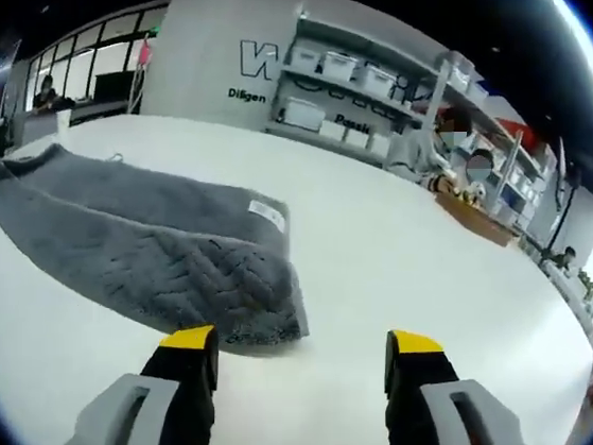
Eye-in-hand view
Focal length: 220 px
does the point at (230, 83) sit closer to the lens than the point at (372, 337) does
no
Estimate how far the point at (312, 418) lies from the point at (399, 200) in the physical scene. In millimeters, please.
596 millimetres
The point at (312, 418) or the point at (318, 117), farther from camera?
the point at (318, 117)
What's the distance between the point at (230, 83) and the point at (276, 239)? In millimeters, please.
2625 millimetres
Depth comparison between the point at (399, 200) and the point at (109, 243): which is farther?
the point at (399, 200)
